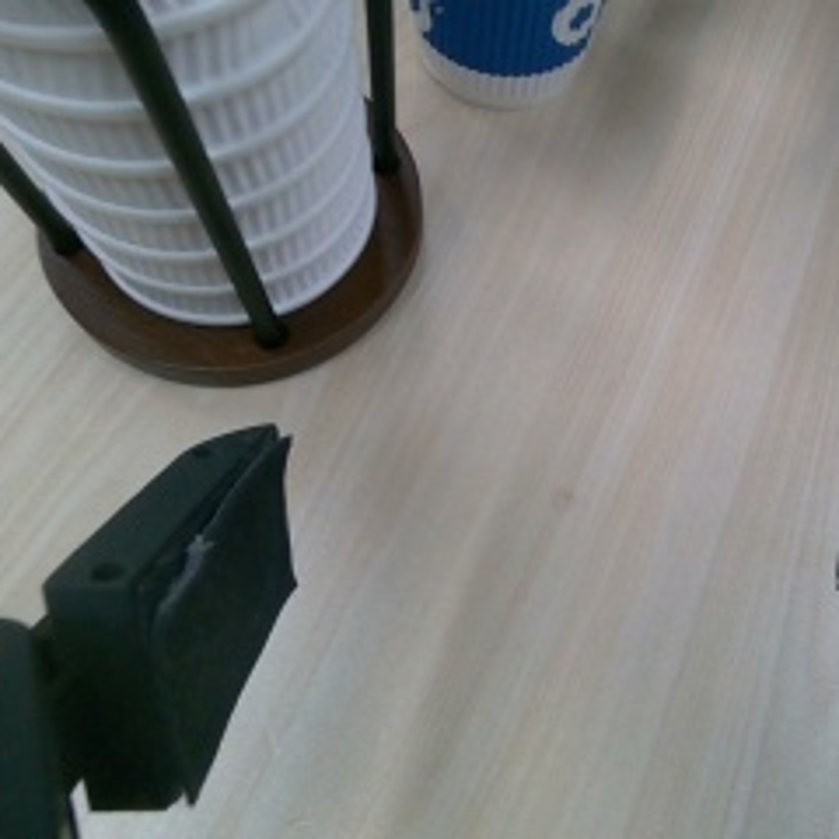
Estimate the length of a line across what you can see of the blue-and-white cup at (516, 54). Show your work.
Physical size ≈ 5.0 cm
Edges: (424, 54), (582, 54)
Size in pixels = 582 − 424 = 158 px
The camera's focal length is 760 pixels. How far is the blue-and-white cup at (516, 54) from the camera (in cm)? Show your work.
Depth = focal length × physical size ÷ size in pixels = 760 × 5.0 ÷ 158 = 24.1 cm
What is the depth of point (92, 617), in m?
0.06
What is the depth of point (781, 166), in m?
0.26
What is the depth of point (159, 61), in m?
0.11
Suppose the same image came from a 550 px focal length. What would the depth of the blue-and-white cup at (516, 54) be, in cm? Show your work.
Depth = focal length × physical size ÷ size in pixels = 550 × 5.0 ÷ 158 = 17.4 cm
